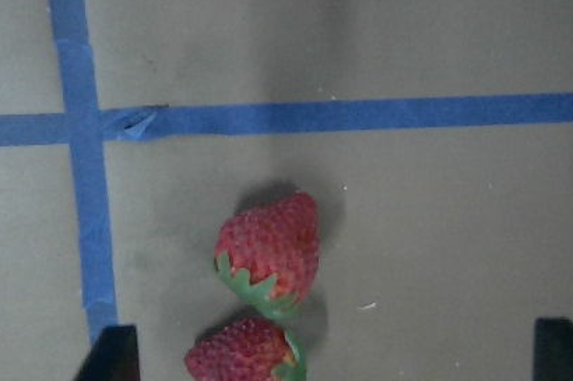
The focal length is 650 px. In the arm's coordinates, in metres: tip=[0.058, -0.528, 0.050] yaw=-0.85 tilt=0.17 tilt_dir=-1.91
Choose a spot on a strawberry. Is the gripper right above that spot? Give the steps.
Strawberry: at (248, 366)
Spot straight below the gripper: (316, 277)
Error right in the image ≈ -0.022 m
Error up in the image ≈ -0.031 m
Image right, in the arm's axes = (cos(yaw), sin(yaw)) = (cos(-0.85), sin(-0.85)) = (0.660, -0.751)
Image up, in the arm's axes = (-sin(yaw), cos(yaw)) = (0.751, 0.660)
Move = error right × image right + error up × image up = -0.022 × (0.660, -0.751) + (-0.031) × (0.751, 0.660) = (-0.038, -0.004) m
Goal = tip + move = (0.058, -0.528) + (-0.038, -0.004) = (0.020, -0.532) m
Distance to move = √((-0.038)² + (-0.004)²) = 0.038 m
Lined up (within 0.02 m)? 0.038 ≥ 0.02, so no
